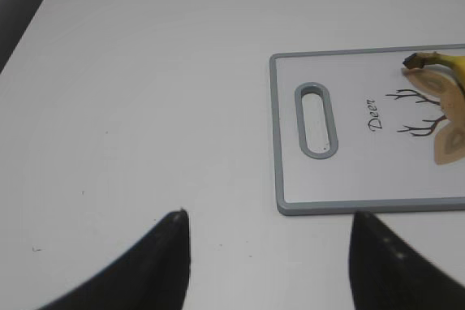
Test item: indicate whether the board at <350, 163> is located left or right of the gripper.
Right.
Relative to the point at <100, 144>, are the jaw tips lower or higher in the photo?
Lower.
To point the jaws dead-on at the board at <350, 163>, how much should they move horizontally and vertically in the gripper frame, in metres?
0.084 metres to the right, then 0.094 metres down.
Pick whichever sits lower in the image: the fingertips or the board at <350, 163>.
The fingertips.
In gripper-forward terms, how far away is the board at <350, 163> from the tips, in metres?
Roughly 0.263 metres.
